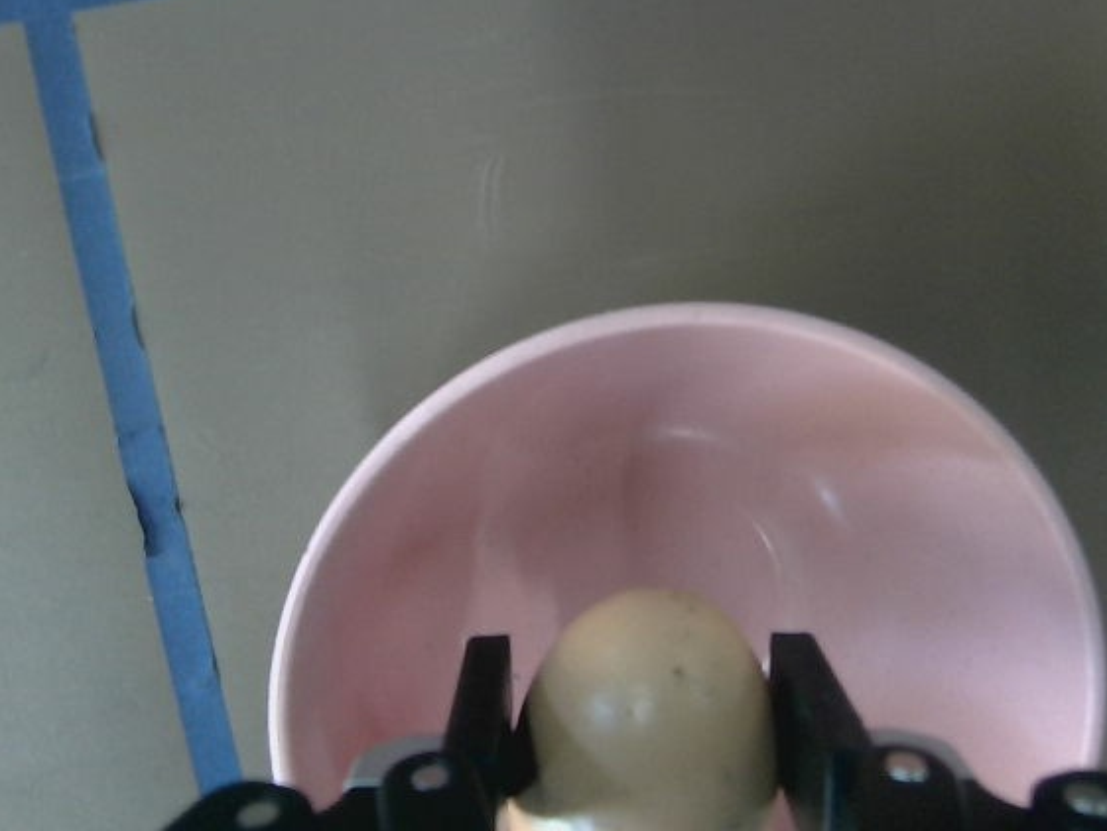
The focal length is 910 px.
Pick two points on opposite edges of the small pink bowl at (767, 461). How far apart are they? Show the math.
Physical size: about 12.2 cm
Edges: (307, 554), (1079, 550)
Size in the image = sqrt((1079 - 307)^2 + (554 - 550)^2) = 772 px
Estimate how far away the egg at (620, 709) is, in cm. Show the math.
Physical size: about 3.9 cm
Edges: (524, 709), (771, 709)
Size in the image = 771 - 524 = 247 px
Distance = focal length * physical size / size in the image = 910 * 3.9 / 247 = 14.4 cm
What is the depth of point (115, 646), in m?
0.197
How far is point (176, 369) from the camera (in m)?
0.191
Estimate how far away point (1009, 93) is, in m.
0.191
